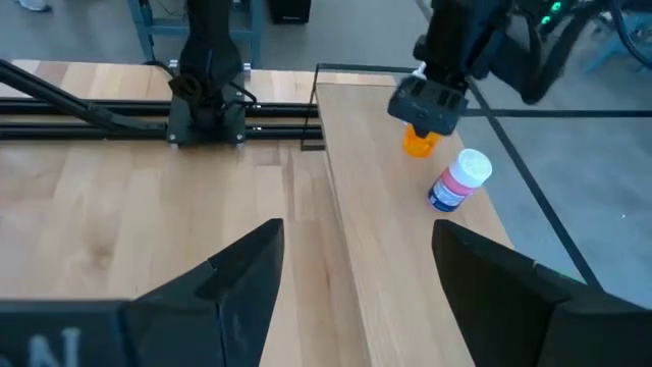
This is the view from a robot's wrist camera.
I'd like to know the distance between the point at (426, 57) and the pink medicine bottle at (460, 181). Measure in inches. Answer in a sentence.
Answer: The actual distance between the point at (426, 57) and the pink medicine bottle at (460, 181) is close to 5.3 in.
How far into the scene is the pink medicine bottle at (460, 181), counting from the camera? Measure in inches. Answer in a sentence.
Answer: The pink medicine bottle at (460, 181) appears at a camera distance of 13.5 in.
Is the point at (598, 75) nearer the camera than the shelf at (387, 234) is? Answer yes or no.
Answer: No
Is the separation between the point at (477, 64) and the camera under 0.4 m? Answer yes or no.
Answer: Yes
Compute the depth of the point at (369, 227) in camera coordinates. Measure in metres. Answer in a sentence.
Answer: The point at (369, 227) is at a depth of 0.356 m.
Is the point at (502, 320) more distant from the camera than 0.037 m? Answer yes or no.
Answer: Yes
